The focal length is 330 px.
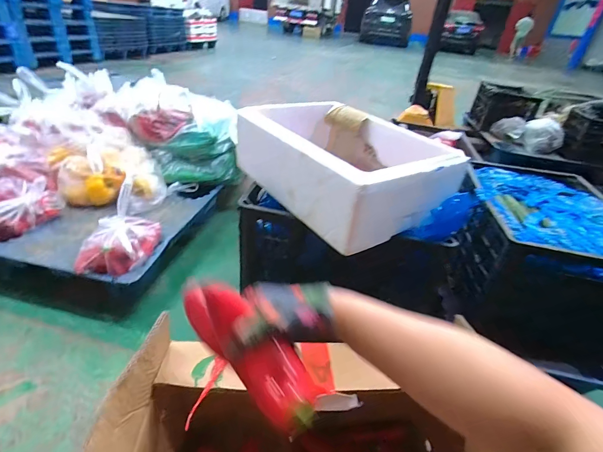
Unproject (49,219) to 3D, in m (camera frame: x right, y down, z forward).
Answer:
(-0.805, -0.022, 1.054)

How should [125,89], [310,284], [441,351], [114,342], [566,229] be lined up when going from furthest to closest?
[125,89] → [114,342] → [566,229] → [310,284] → [441,351]

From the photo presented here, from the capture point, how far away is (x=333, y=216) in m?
0.58

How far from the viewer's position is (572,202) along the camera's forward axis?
2.999 feet

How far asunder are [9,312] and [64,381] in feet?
1.07

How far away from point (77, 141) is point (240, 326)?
116.6cm

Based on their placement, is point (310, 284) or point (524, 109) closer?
point (310, 284)

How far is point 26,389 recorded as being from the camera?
77.0 cm

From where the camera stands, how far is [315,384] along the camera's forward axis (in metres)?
0.52

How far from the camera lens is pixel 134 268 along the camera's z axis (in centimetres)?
92.9

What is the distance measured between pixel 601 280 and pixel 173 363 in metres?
0.88

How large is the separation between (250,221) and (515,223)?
63.1cm

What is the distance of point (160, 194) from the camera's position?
1.23 meters

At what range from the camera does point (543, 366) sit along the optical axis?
0.80 meters

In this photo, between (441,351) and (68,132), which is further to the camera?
(68,132)

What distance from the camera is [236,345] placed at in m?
0.32

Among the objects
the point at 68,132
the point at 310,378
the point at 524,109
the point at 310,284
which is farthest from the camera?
the point at 524,109

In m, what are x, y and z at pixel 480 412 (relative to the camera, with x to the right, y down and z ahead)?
(0.138, 0.144, 0.254)

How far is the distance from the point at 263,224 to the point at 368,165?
336mm

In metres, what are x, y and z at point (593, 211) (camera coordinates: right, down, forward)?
(0.756, -0.038, 0.855)

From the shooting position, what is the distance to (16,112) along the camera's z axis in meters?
1.24

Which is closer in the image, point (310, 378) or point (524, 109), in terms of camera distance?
point (310, 378)

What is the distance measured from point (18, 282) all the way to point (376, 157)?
115.3 cm
